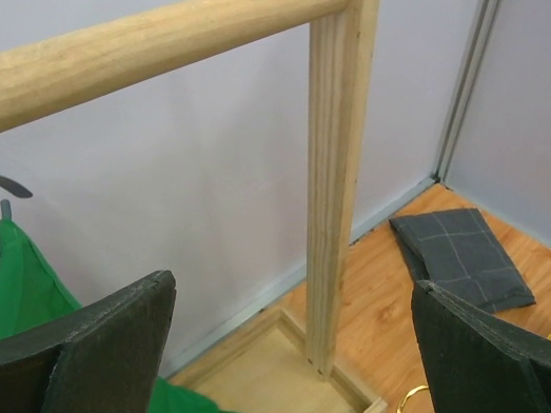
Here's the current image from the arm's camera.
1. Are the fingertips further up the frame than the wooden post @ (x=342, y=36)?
no
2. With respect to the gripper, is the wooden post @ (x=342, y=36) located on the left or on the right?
right
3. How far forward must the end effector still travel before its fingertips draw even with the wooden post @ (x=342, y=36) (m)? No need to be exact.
0.19 meters
